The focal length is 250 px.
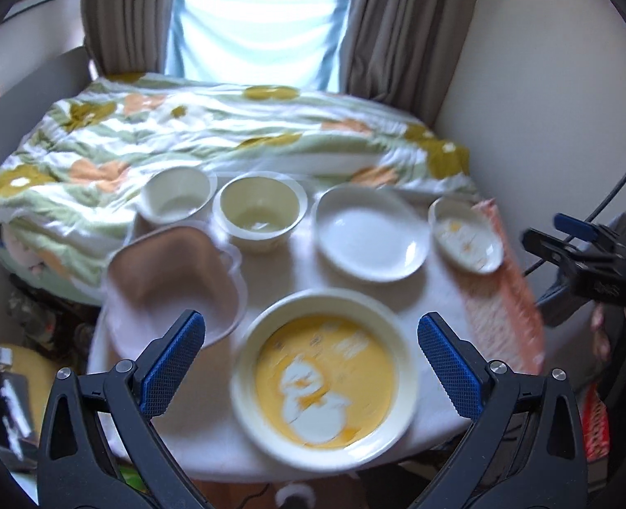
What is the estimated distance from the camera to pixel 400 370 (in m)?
0.26

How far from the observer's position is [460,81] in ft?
3.08

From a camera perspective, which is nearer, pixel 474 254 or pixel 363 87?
pixel 474 254

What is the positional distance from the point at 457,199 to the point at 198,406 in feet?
1.78

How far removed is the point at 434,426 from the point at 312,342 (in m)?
0.19

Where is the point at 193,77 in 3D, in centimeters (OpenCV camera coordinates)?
(-69.4, -101.1, 108.3)

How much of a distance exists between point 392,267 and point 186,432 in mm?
340

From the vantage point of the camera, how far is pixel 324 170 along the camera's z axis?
2.310 ft

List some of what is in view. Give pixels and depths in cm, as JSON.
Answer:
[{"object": "flowered quilt", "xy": [189, 124], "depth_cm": 75.5}, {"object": "white bowl", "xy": [176, 199], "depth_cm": 34.0}, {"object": "white plate", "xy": [372, 236], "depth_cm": 38.3}, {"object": "pink square basin", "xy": [168, 277], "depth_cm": 28.0}, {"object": "large yellow duck plate", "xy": [325, 376], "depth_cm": 25.1}, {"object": "cream bowl", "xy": [261, 215], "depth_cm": 35.5}]

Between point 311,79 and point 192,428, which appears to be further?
point 311,79

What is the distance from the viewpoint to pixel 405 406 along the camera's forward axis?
226 millimetres

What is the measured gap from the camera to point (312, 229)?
1.203 feet

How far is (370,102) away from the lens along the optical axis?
1170mm

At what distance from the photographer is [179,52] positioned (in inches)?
36.72

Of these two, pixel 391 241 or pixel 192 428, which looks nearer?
pixel 192 428

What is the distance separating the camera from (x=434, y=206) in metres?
0.41

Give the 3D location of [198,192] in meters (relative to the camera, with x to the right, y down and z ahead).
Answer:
(-0.171, -0.091, 0.346)

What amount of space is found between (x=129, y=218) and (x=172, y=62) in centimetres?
118.3
